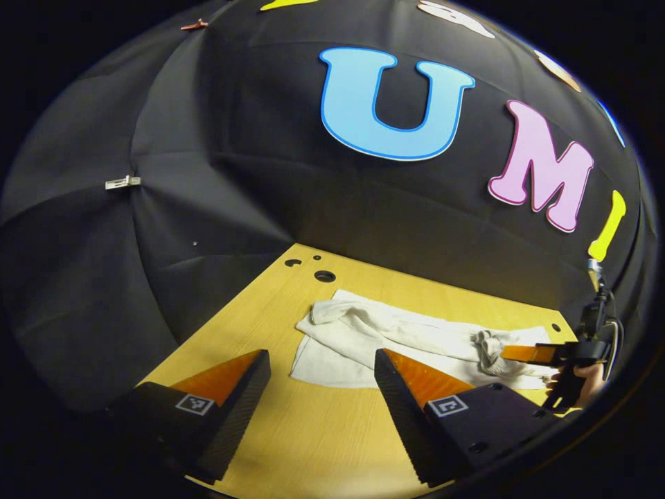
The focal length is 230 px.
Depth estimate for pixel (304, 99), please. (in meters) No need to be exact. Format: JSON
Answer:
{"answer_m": 0.38}
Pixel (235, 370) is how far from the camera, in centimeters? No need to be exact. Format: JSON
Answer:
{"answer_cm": 10}
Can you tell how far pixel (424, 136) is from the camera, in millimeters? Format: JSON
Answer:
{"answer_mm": 373}
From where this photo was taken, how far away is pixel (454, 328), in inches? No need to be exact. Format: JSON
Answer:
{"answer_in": 17}
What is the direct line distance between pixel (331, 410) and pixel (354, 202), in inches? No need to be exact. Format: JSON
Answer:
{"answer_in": 19}
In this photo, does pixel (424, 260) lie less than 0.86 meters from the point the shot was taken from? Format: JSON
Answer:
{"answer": true}
